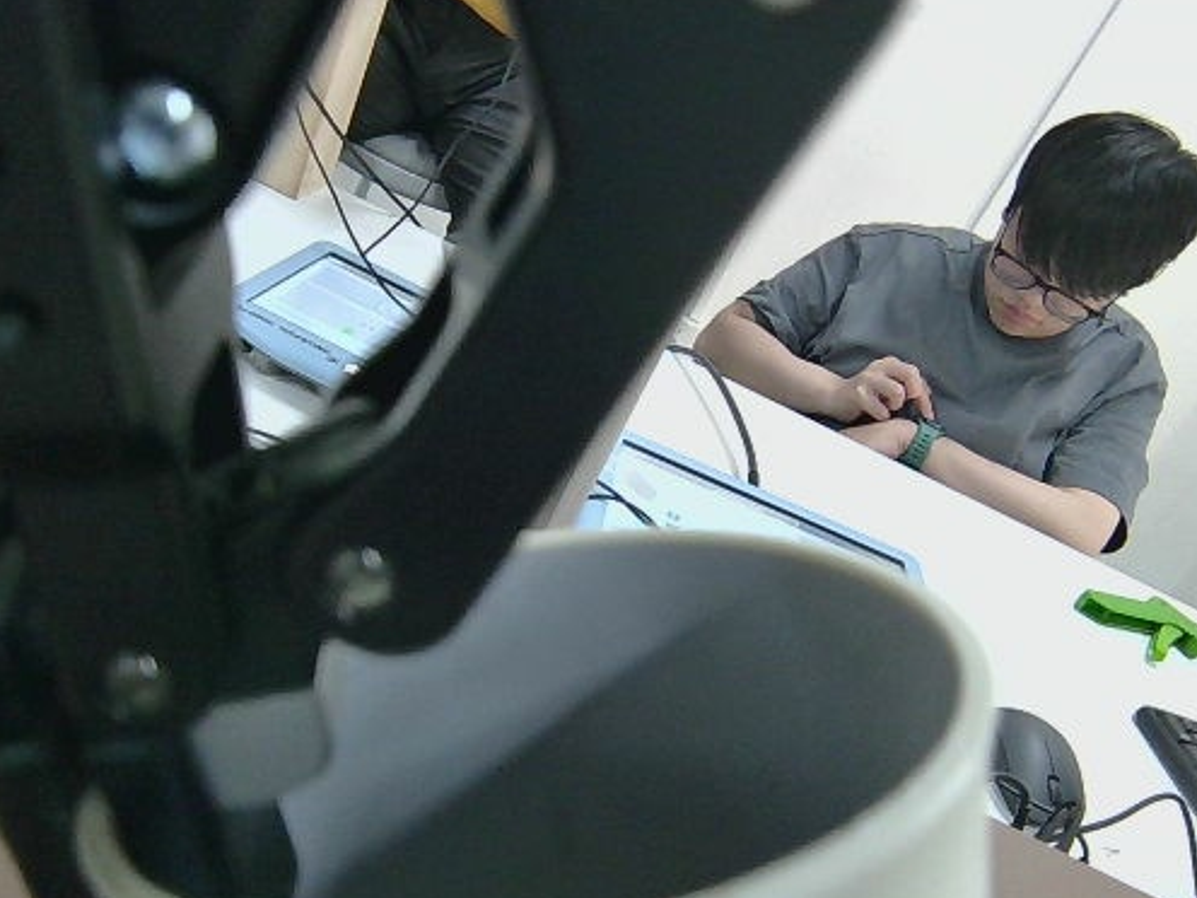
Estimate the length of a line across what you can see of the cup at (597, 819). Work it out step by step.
Actual span: about 8.2 cm
Endpoints: (80, 819), (985, 819)
Span in the image = 985 - 80 = 905 px
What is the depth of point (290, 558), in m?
0.090
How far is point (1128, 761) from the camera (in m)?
0.898
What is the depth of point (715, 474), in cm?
95.1
